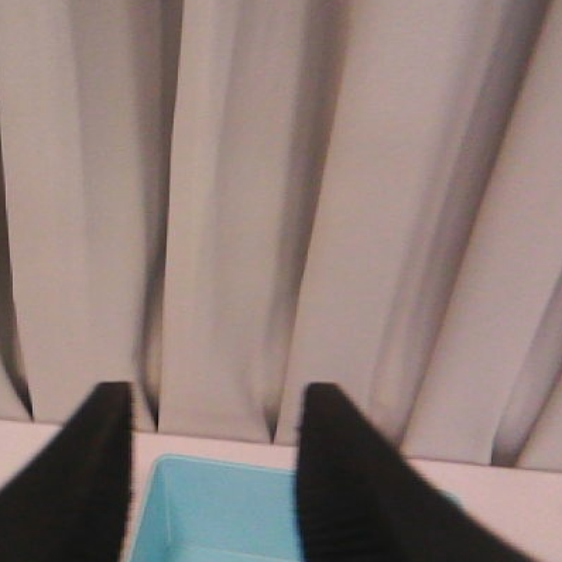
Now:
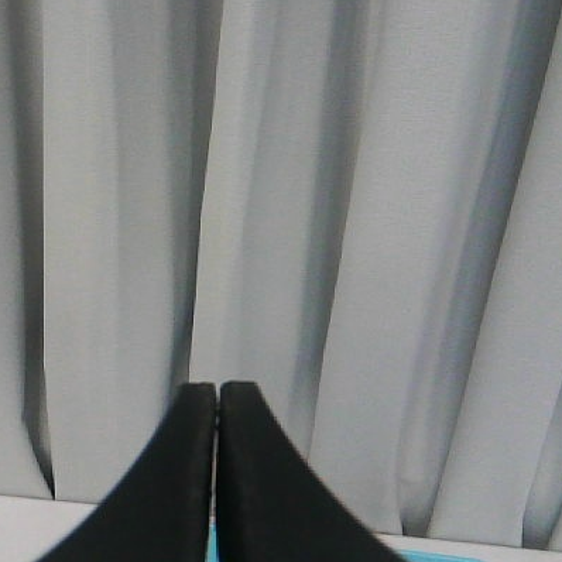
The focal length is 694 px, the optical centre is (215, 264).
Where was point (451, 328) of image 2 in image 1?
[432, 258]
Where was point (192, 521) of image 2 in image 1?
on the gripper
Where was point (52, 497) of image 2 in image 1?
[31, 419]
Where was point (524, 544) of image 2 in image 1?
[493, 462]
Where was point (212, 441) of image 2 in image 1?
on the gripper
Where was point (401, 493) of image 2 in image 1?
[375, 415]
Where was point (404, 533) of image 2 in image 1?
hidden
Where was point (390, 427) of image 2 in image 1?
[366, 356]
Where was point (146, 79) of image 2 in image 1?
out of view
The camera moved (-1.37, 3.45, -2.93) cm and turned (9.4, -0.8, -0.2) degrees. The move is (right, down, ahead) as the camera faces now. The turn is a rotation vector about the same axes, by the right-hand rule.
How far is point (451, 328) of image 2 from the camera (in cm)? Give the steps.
In image 1: (432, 258)
Lens distortion: small
Corrected for the turn = (432, 258) rotated by (-9.4, 0.8, 0.2) degrees = (445, 374)
Shift in y = 374 − 328 = 46 px
Pixels from centre = 374 − 264 = 110 px
Depth = (focal length × move down − pixels from centre × move ahead) ÷ shift = (694 × 3.45 − 110 × (-2.93)) ÷ 46 = (2394.3 − (-322.3)) ÷ 46 = 2716.6 ÷ 46 = 59.1 cm
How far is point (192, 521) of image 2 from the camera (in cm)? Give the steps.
In image 1: it moves with the camera, so can't triangulate
Depth by eye ≈ 7.3 cm
